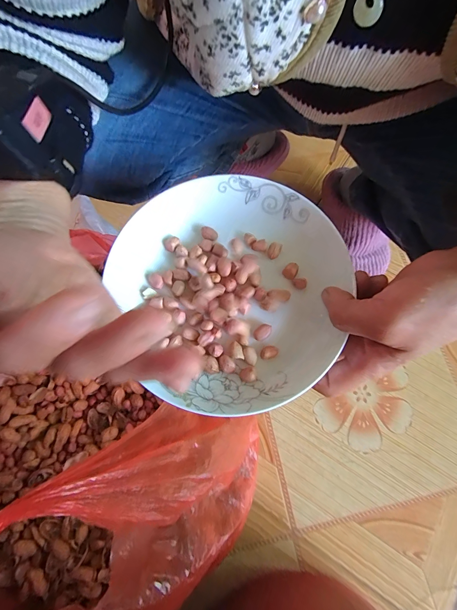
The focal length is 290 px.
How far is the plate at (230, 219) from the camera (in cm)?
22.4
